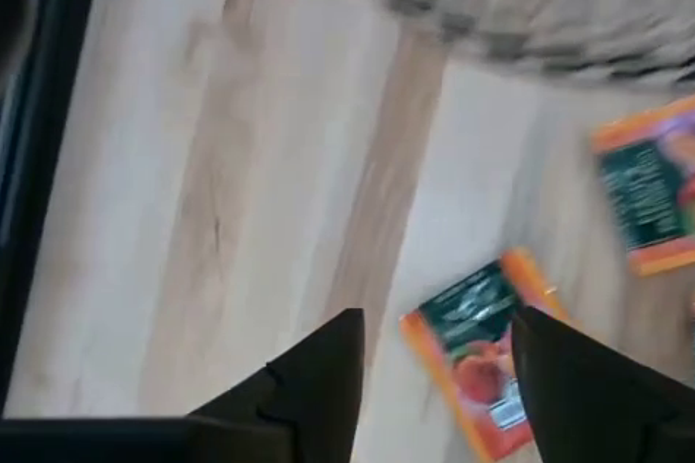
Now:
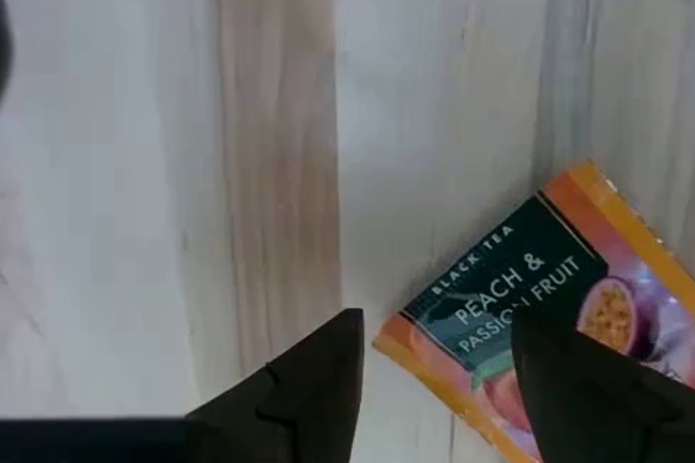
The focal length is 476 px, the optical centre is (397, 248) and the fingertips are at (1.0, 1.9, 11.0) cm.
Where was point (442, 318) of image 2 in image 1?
[437, 317]
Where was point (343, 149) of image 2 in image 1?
[410, 224]
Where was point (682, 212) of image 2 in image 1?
[571, 289]
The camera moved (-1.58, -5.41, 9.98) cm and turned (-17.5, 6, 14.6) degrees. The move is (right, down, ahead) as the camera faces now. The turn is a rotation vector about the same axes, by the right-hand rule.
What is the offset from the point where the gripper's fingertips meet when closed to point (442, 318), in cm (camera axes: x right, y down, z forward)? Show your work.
In image 1: (437, 317)
Lens distortion: small
With the camera's turn undone = (437, 317) rotated by (17.5, -6, -14.6) degrees = (385, 166)
Disparity in y = 166 − 318 = -152 px
Pixels from centre = 166 − 248 = -82 px
Depth = (focal length × move down − pixels from centre × move ahead) / disparity = (476 × (-5.41) − (-82) × 9.98) / (-152) = (-2575.16 − (-818.36)) / (-152) = -1756.8 / (-152) = 11.6 cm
Right of the camera = (x − centre x) × depth / focal length = (442 − 397) × 11.6 / 476 = 1.1 cm
Down from the camera = (y − centre y) × depth / focal length = (318 − 248) × 11.6 / 476 = 1.7 cm
From the fingertips = (right, down, depth) − fingertips = (1.1, 1.7, 11.6) − (1.0, 1.9, 11.0) = (0.1, -0.2, 0.6) cm
Is that point where the fingertips would close? maybe
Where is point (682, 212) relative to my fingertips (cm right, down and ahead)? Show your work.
In image 1: (571, 289)
Lens distortion: small
With the camera's turn undone = (571, 289) rotated by (17.5, -6, -14.6) degrees = (507, 105)
Disparity in x = 507 − 682 = -175 px
Pixels from centre = 507 − 397 = 110 px
Depth = (focal length × move right − pixels from centre × move ahead) / disparity = (476 × (-1.58) − 110 × 9.98) / (-175) = (-752.08 − 1097.8) / (-175) = -1849.88 / (-175) = 10.6 cm
Right of the camera = (x − centre x) × depth / focal length = (682 − 397) × 10.6 / 476 = 6.3 cm
Down from the camera = (y − centre y) × depth / focal length = (212 − 248) × 10.6 / 476 = -0.8 cm
From the fingertips = (right, down, depth) − fingertips = (6.3, -0.8, 10.6) − (1.0, 1.9, 11.0) = (5.3, -2.7, -0.4) cm
Is that point where the fingertips would close? no
